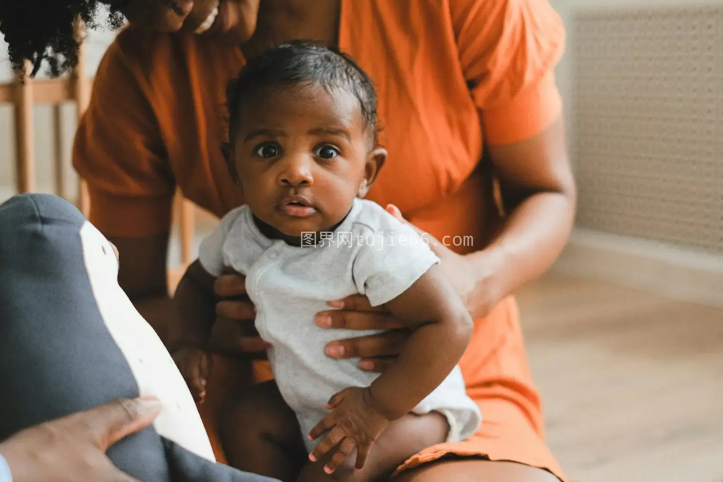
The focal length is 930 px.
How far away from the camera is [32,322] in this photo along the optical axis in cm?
68

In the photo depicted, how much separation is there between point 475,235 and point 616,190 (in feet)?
5.01

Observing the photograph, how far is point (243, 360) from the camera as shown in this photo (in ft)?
3.75

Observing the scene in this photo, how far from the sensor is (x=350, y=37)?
1095 mm

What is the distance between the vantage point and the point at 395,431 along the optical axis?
0.94m

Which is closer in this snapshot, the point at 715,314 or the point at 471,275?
the point at 471,275

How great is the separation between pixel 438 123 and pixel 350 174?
20 centimetres

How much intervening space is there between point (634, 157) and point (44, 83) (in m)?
1.56

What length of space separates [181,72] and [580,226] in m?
1.82

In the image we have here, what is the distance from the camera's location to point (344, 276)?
36.9 inches

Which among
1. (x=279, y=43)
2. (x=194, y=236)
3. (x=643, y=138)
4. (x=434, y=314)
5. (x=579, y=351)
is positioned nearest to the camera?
(x=434, y=314)

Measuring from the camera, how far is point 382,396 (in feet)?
2.91

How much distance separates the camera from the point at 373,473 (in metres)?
0.93

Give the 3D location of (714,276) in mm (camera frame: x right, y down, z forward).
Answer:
(899, 91, 2349)

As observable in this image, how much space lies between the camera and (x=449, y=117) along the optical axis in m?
1.10

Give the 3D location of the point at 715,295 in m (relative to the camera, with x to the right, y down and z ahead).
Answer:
(0.91, 0.14, 2.35)

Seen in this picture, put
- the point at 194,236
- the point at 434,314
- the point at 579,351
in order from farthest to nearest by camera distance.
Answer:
the point at 194,236
the point at 579,351
the point at 434,314

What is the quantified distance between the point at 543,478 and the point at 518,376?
0.67ft

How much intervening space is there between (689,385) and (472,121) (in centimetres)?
101

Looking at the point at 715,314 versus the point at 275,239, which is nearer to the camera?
the point at 275,239

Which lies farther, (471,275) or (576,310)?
(576,310)

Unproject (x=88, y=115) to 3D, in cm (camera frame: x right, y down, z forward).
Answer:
(-36, -17, 122)

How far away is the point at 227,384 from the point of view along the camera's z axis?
1.14m
